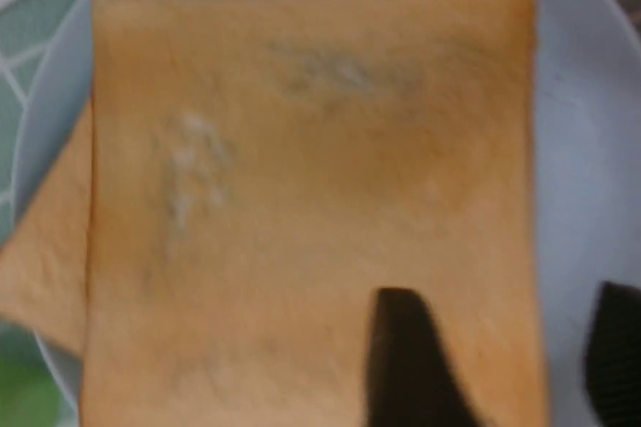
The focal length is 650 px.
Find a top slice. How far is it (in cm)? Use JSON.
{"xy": [291, 159], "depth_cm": 17.4}
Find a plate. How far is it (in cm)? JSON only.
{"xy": [601, 122], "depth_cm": 18.3}
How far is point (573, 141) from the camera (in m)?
0.186
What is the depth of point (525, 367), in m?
0.155
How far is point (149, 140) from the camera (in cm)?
18.0
